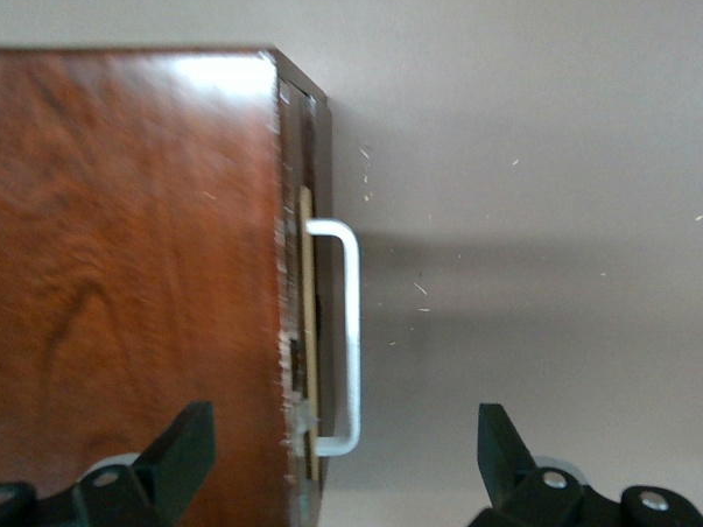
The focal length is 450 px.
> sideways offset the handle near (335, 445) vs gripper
14 mm to the left
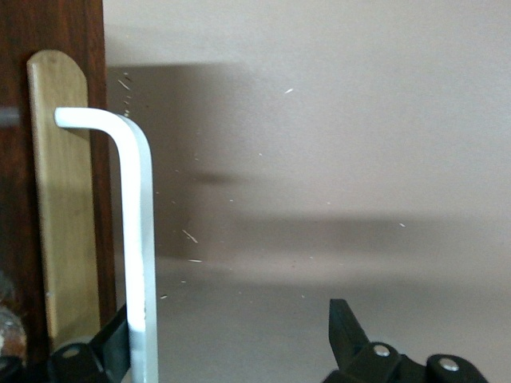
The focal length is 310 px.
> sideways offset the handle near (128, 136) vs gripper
36 mm to the left
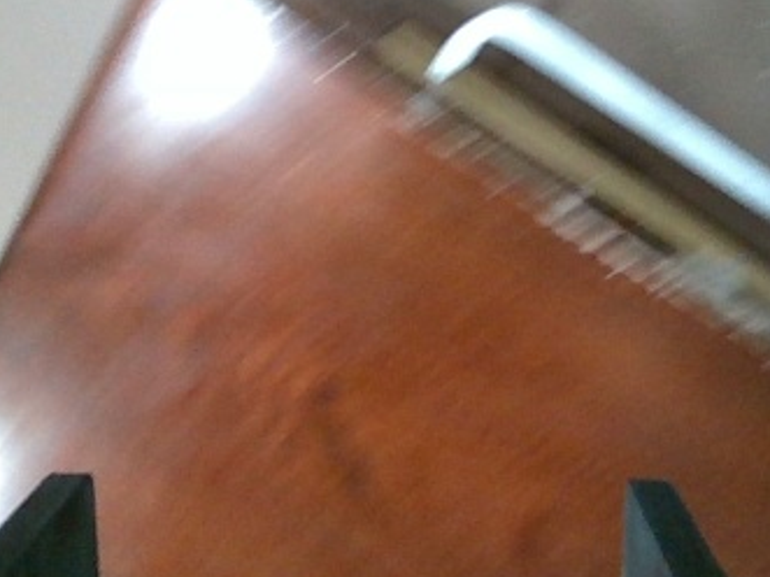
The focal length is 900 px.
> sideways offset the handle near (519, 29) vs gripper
48 mm to the right
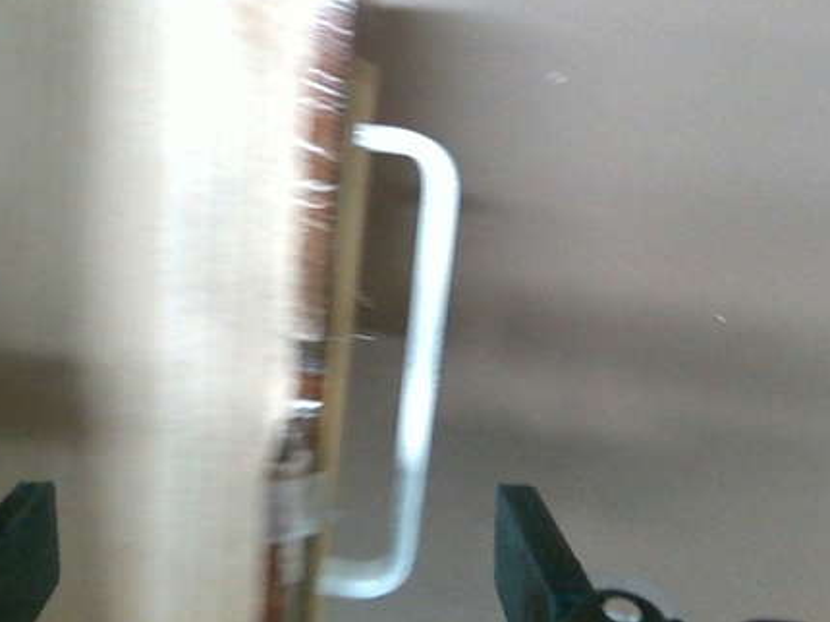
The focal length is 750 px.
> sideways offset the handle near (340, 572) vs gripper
20 mm to the right
